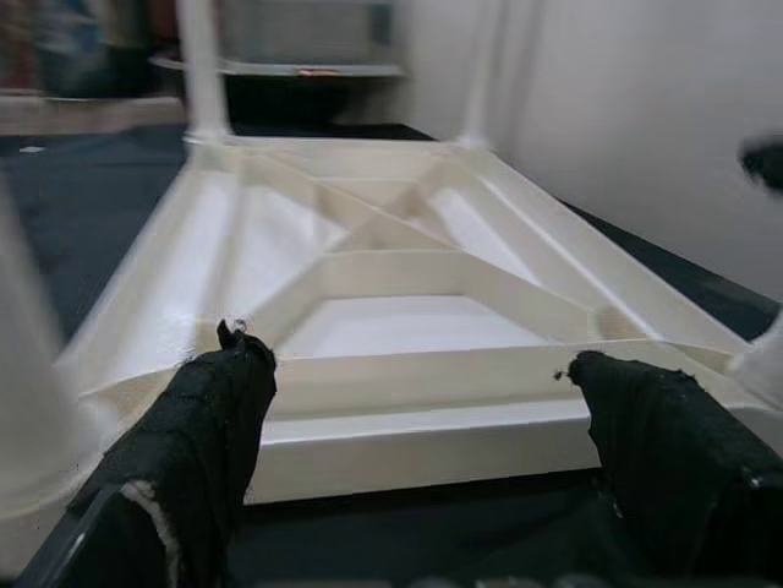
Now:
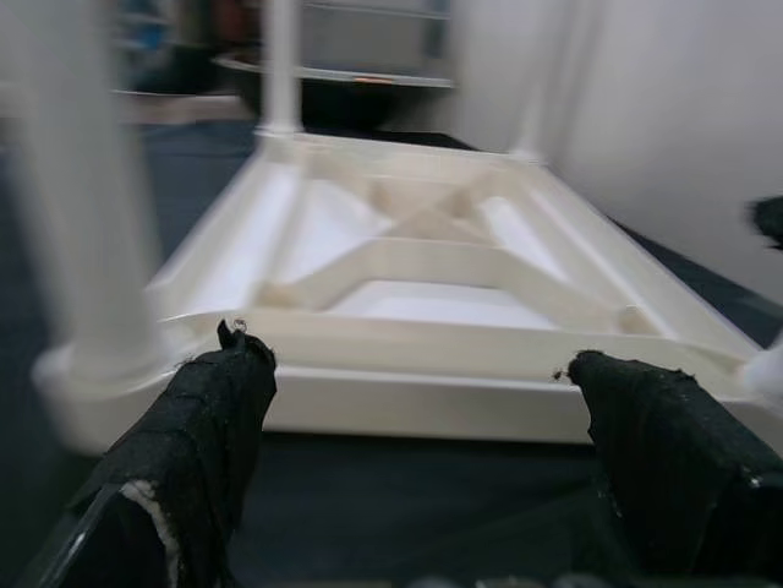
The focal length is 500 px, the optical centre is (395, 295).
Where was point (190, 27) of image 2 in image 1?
[122, 25]
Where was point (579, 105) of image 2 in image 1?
[529, 88]
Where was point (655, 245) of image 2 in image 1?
[613, 231]
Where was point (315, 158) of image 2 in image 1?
[251, 163]
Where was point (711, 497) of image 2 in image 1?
on the gripper
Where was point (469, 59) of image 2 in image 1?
[415, 44]
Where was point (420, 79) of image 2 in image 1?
[366, 68]
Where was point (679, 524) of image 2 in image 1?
on the gripper
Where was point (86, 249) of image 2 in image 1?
out of view
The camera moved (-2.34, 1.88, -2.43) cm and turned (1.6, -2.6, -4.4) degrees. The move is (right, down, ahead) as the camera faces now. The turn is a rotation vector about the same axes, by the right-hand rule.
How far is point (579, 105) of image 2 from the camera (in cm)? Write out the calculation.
Match in image 1: (529, 88)
Lens distortion: small
With the camera's turn undone = (529, 88) rotated by (-1.6, 2.6, 4.4) degrees = (567, 113)
Parallax in x = 567 - 579 = -12 px
Pixels from centre = 567 - 395 = 172 px
Depth = (focal length · move right - pixels from centre · move ahead) / parallax = (500 · (-2.34) - 172 · (-2.43)) / (-12) = (-1170 - (-417.96)) / (-12) = -752.04 / (-12) = 62.7 cm
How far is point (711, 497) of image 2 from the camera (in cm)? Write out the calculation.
Match in image 1: it moves with the camera, so can't triangulate
Estimated depth ≈ 6.4 cm
